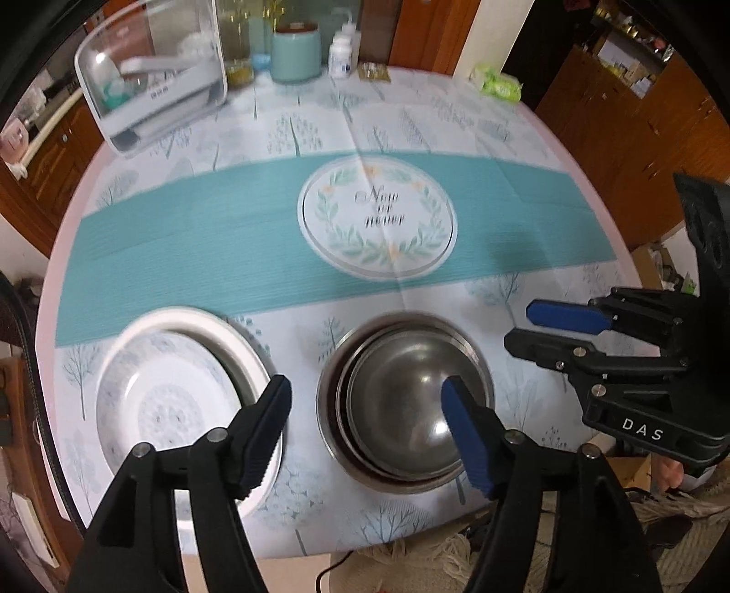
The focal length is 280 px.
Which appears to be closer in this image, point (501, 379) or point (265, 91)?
point (501, 379)

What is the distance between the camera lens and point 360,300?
10.89 inches

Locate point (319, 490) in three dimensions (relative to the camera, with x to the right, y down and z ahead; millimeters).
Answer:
(-39, 158, 205)

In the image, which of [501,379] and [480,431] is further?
[501,379]

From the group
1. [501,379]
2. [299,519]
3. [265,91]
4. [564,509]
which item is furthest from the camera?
[265,91]

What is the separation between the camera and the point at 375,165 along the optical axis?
355 millimetres

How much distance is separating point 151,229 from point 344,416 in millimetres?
327

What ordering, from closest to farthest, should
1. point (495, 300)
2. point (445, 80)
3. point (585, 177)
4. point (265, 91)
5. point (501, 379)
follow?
point (501, 379)
point (495, 300)
point (265, 91)
point (585, 177)
point (445, 80)

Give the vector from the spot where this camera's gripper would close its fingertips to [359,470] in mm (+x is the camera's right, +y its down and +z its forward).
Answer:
(-3, 84, 51)

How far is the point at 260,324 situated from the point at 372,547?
0.240 metres

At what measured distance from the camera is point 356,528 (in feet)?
0.638

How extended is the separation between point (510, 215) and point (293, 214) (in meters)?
0.304

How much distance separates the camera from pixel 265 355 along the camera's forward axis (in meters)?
0.244

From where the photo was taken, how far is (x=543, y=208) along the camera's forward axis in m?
0.382

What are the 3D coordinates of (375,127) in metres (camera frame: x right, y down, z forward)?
(0.019, -0.298, 0.393)

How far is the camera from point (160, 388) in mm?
205

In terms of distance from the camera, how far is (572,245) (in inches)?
14.28

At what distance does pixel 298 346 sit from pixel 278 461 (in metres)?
0.107

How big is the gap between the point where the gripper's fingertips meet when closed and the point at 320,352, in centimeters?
12.8

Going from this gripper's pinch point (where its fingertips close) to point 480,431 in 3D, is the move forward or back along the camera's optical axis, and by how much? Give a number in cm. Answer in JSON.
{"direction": "back", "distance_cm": 5.1}

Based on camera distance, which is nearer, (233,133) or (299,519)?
(299,519)

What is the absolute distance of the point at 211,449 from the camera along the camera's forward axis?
0.066 meters

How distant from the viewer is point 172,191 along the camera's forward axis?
0.300 meters

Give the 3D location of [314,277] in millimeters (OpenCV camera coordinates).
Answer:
(-50, -31, 280)

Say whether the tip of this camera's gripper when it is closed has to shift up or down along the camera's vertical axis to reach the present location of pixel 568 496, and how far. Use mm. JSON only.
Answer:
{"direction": "down", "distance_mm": 23}

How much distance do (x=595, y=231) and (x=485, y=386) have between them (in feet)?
1.482

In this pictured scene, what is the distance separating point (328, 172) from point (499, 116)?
0.492m
